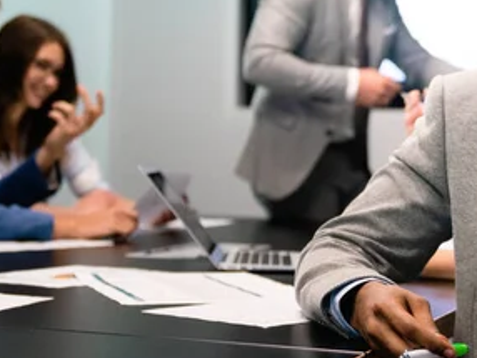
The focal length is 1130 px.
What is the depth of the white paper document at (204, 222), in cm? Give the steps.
Edges: (166, 224), (233, 222)
True size: about 21.5 cm
Size in pixels = sqrt((233 - 166)^2 + (224 - 222)^2) = 67 px
Depth = focal length * true size / size in pixels = 1130 * 21.5 / 67 = 362.6 cm
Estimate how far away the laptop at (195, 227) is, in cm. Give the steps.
Edges: (141, 171), (297, 262)
True size: about 39.0 cm
Size in pixels = sqrt((297 - 141)^2 + (262 - 171)^2) = 181 px
Depth = focal length * true size / size in pixels = 1130 * 39.0 / 181 = 243.5 cm
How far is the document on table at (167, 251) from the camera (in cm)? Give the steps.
Edges: (127, 253), (206, 253)
True size: about 18.7 cm
Size in pixels = 206 - 127 = 79 px
Depth = focal length * true size / size in pixels = 1130 * 18.7 / 79 = 267.5 cm
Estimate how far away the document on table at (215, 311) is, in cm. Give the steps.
Edges: (145, 312), (293, 296)
True size: about 22.5 cm
Size in pixels = sqrt((293 - 145)^2 + (312 - 296)^2) = 149 px
Depth = focal length * true size / size in pixels = 1130 * 22.5 / 149 = 170.6 cm
